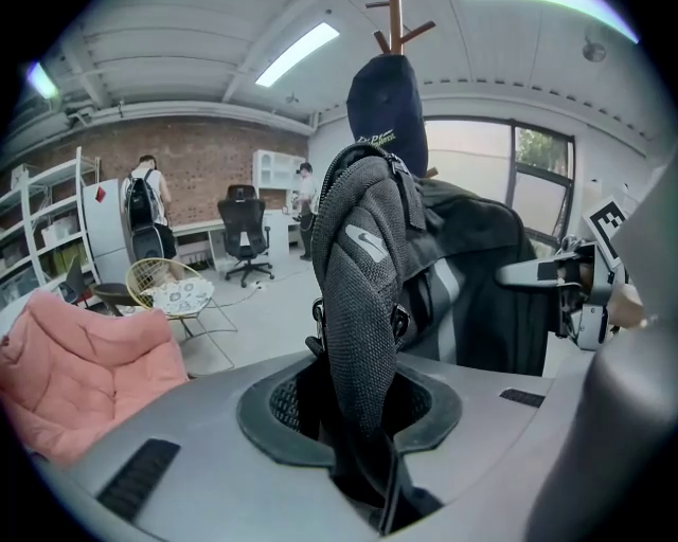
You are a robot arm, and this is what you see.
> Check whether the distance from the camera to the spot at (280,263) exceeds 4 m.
No.
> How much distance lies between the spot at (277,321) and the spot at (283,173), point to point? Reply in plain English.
Straight line: 2.65 m.
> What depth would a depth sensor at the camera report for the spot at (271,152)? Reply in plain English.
I'd estimate 2.28 m.
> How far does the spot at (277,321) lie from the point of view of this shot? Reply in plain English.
I'd estimate 1.35 m.
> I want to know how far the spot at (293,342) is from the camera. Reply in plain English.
Close to 1.16 m.
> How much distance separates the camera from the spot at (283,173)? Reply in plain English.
Close to 2.60 m.
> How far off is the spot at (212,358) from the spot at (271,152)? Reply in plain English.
3.04 m or so.
